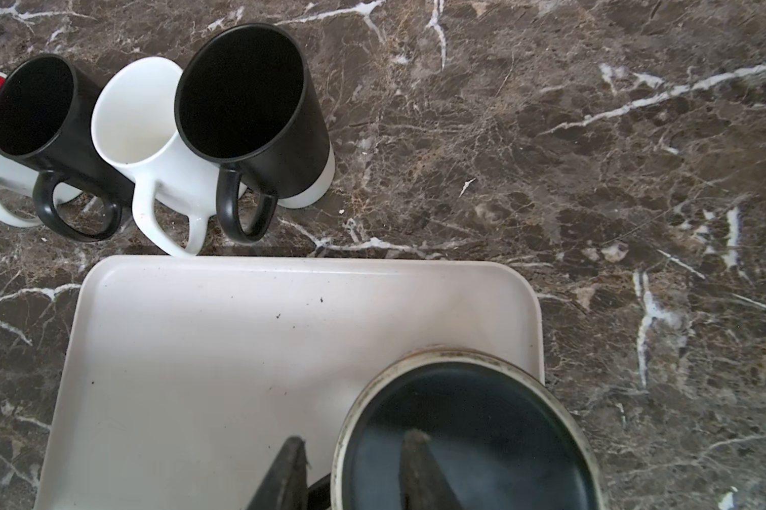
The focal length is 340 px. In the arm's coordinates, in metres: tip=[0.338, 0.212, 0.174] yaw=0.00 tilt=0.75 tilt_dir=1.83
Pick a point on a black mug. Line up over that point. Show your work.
Black mug: pixel (41, 111)
Where the gripper would land: (376, 420)
Gap right in the picture: about -0.284 m
Gap up in the picture: about 0.211 m
Picture right, in the arm's axes = (cos(yaw), sin(yaw)) = (cos(0.00), sin(0.00)) = (1.000, 0.000)
Picture up, in the arm's axes = (-sin(yaw), cos(yaw)) = (0.000, 1.000)
Move = gap right * picture right + gap up * picture up = -0.284 * (1.000, 0.000) + 0.211 * (0.000, 1.000) = (-0.284, 0.211) m
Goal = tip + move = (0.338, 0.212) + (-0.284, 0.211) = (0.054, 0.423) m
Distance to move = sqrt((-0.284)^2 + 0.211^2) = 0.354 m
Already lined up (within 0.02 m)? 0.354 >= 0.02, so no
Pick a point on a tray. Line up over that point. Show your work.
Tray: pixel (224, 355)
Where the gripper would land: (376, 420)
Gap right in the picture: about -0.143 m
Gap up in the picture: about 0.024 m
Picture right, in the arm's axes = (cos(yaw), sin(yaw)) = (cos(0.00), sin(0.00)) = (1.000, 0.000)
Picture up, in the arm's axes = (-sin(yaw), cos(yaw)) = (0.000, 1.000)
Move = gap right * picture right + gap up * picture up = -0.143 * (1.000, 0.000) + 0.024 * (0.000, 1.000) = (-0.143, 0.024) m
Goal = tip + move = (0.338, 0.212) + (-0.143, 0.024) = (0.195, 0.236) m
Distance to move = sqrt((-0.143)^2 + 0.024^2) = 0.145 m
Already lined up (within 0.02 m)? 0.145 >= 0.02, so no
